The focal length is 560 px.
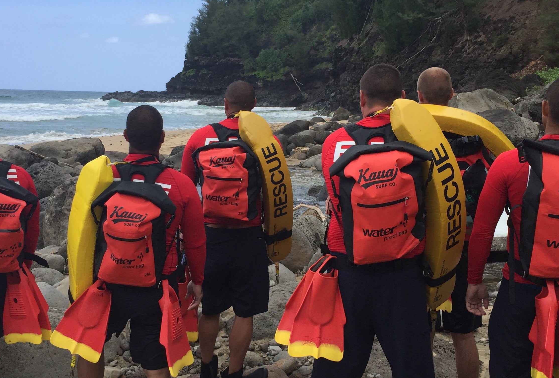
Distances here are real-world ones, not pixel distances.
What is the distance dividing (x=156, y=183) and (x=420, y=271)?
56.0 inches

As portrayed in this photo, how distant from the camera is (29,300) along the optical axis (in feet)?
10.8

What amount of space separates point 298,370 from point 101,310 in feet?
6.42

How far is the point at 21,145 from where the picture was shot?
2252 centimetres

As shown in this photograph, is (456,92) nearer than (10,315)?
No

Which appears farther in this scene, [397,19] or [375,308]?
[397,19]

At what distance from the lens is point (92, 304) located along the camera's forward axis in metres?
2.89

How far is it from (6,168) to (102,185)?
0.79 meters

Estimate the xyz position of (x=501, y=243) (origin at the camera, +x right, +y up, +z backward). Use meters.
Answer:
(2.54, -0.63, -6.43)

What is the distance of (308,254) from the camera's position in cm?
710

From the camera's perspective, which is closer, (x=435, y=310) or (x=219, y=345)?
(x=435, y=310)

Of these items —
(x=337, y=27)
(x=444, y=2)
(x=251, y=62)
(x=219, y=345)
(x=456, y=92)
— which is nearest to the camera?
(x=219, y=345)

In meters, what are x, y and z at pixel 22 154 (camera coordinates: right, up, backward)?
(-6.29, 0.84, -13.82)

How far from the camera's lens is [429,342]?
8.65 ft

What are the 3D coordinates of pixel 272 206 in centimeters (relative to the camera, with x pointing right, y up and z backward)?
(-5, -11, -367)

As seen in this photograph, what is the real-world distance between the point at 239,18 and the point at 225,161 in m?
61.6

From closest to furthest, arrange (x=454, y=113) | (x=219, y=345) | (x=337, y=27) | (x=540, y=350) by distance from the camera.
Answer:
(x=540, y=350), (x=454, y=113), (x=219, y=345), (x=337, y=27)

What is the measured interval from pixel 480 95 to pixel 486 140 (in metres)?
14.2

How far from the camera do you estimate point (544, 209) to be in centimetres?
235

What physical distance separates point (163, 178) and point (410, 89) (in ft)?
100

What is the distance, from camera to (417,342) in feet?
8.47

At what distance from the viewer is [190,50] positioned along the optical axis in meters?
67.4

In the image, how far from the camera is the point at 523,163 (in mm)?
2492
